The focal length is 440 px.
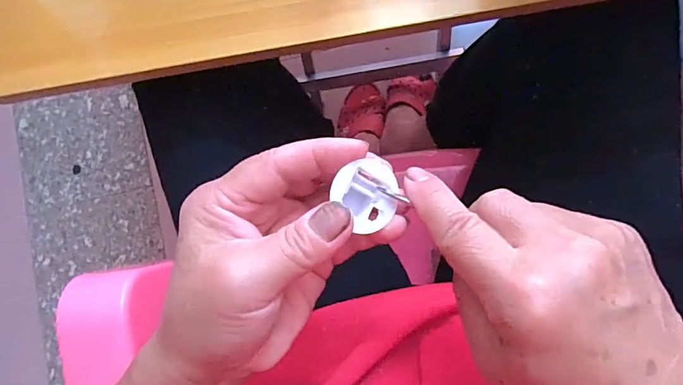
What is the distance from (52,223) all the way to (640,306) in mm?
903

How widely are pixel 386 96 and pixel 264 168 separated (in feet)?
1.932

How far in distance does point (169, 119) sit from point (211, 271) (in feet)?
0.797

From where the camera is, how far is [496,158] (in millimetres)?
468

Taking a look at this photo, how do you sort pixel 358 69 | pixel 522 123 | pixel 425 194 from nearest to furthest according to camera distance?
1. pixel 425 194
2. pixel 522 123
3. pixel 358 69

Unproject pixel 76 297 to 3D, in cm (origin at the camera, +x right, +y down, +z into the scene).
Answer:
(-17.0, 6.8, 28.1)

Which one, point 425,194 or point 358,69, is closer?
point 425,194

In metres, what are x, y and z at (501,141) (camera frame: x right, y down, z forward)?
(0.169, -0.054, 0.462)

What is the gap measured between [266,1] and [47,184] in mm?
728

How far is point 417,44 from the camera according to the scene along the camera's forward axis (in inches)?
31.70

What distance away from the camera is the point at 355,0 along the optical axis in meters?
0.300

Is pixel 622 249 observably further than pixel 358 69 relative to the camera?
No

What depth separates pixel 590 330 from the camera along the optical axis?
0.145 m

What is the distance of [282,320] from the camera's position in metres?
0.205

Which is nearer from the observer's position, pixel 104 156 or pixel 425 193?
pixel 425 193

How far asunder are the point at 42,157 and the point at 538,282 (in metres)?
0.926

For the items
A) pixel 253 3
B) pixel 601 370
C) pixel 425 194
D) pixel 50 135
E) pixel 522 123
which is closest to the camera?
pixel 601 370

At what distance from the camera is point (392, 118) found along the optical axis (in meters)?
0.701

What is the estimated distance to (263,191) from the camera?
0.192 m

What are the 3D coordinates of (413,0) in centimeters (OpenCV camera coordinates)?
(5.1, -13.4, 30.6)

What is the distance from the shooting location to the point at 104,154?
81.0 centimetres

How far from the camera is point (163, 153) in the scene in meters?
0.376

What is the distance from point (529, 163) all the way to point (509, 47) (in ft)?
0.398
